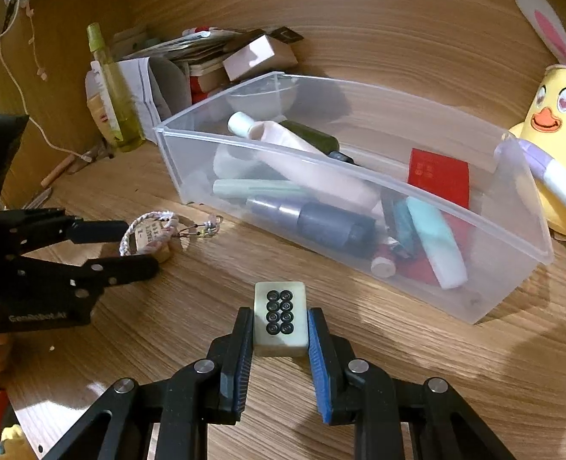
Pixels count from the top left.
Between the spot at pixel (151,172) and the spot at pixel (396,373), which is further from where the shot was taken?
the spot at pixel (151,172)
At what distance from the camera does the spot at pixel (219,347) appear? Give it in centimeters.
8.8 cm
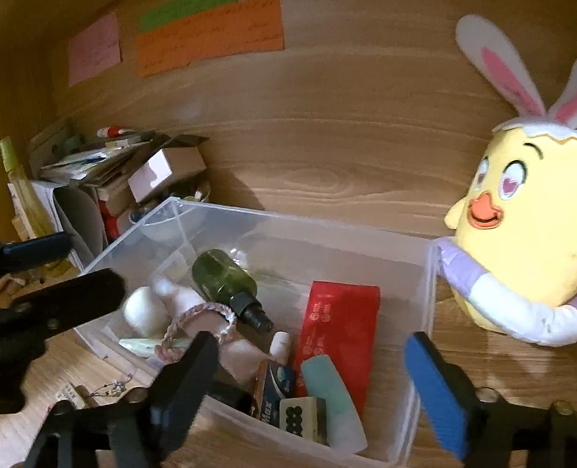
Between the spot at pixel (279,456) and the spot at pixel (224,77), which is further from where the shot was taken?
the spot at pixel (224,77)
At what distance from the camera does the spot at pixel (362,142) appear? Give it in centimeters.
28.8 cm
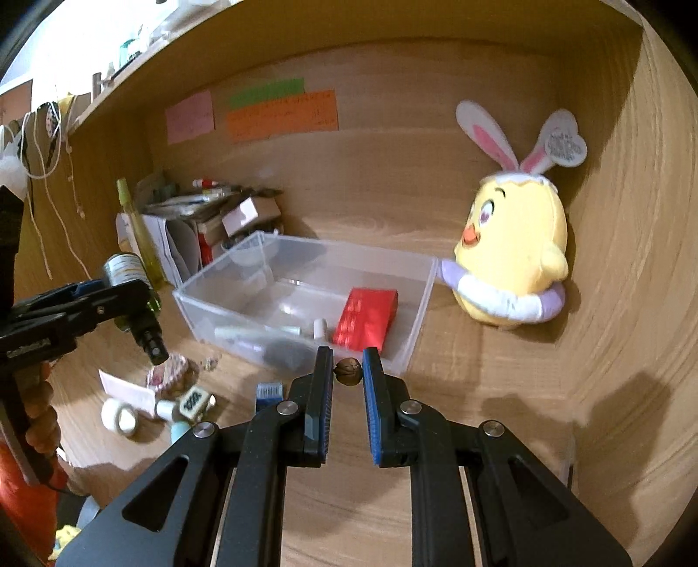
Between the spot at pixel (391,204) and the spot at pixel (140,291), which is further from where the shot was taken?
the spot at pixel (391,204)
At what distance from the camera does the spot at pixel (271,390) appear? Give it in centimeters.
24.0 cm
